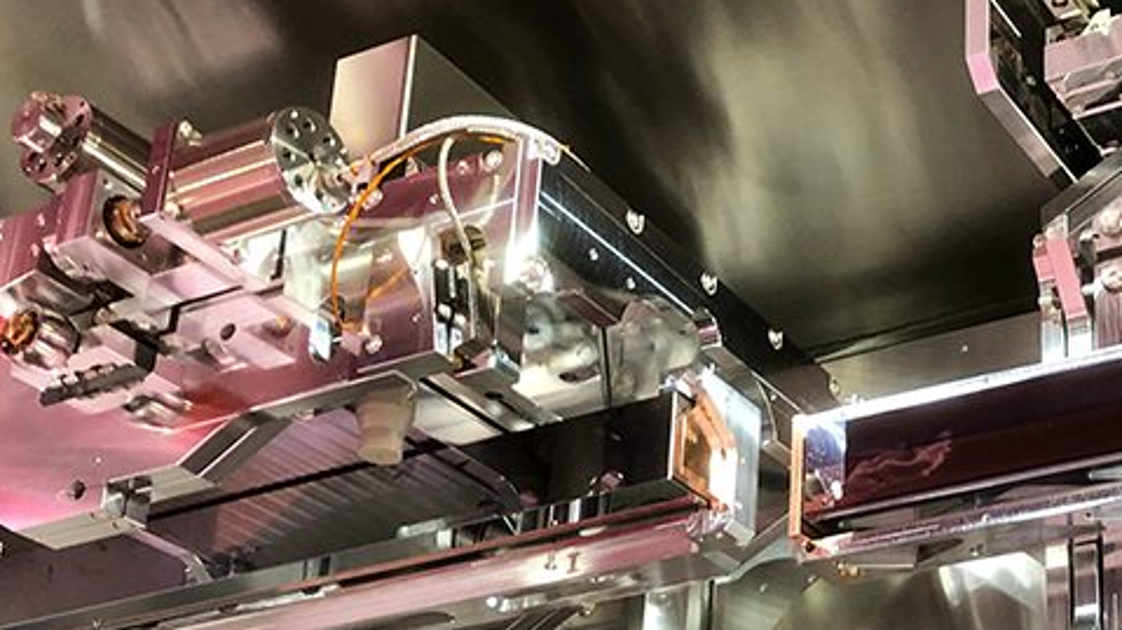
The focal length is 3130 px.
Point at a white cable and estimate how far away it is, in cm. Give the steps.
Location: (469, 129)
Endpoints: (357, 162), (556, 137)
Size in the image = √((556 − 357)² + (162 − 137)²) = 201 px
Actual size ≈ 10.9 cm
Distance from the camera = focal length × actual size / size in the image = 3130 × 10.9 / 201 = 169.7 cm
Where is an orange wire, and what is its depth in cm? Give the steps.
Location: (359, 214)
Endpoints: (329, 300), (446, 132)
Size in the image = √((446 − 329)² + (300 − 132)²) = 205 px
Actual size ≈ 10.7 cm
Distance from the camera = focal length × actual size / size in the image = 3130 × 10.7 / 205 = 163.4 cm
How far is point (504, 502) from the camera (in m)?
1.767
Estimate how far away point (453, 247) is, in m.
1.654
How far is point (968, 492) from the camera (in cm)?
151.4
